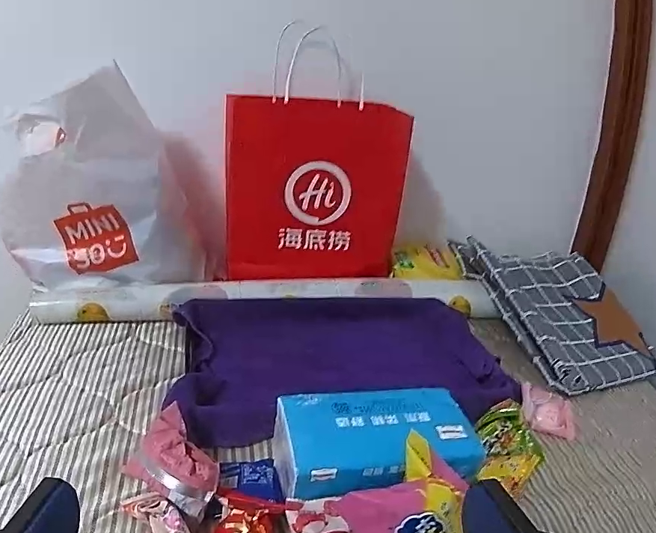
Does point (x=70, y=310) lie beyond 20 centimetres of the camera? yes
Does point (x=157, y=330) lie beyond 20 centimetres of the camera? yes
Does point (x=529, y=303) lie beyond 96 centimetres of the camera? no
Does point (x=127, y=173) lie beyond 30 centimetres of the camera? yes
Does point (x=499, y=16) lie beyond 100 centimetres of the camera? no
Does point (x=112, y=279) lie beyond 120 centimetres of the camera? no
